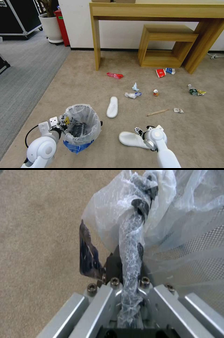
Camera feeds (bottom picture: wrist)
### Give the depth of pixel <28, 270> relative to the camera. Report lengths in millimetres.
337 mm

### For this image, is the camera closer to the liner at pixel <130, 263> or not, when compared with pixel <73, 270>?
yes

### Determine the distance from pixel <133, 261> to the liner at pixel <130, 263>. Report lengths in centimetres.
0.3 cm

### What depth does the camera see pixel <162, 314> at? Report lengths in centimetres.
8.2 cm

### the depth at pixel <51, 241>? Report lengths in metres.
0.368 m

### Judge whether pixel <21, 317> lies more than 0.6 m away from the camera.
no

